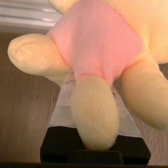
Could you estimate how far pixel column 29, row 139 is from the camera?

About 0.587 m

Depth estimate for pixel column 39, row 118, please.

About 0.602 m

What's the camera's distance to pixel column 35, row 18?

About 0.581 m

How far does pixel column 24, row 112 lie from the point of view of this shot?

About 0.598 m

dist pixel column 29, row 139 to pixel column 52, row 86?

About 0.225 m

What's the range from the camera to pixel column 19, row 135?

About 0.584 m

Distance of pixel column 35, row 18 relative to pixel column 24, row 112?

About 0.371 m

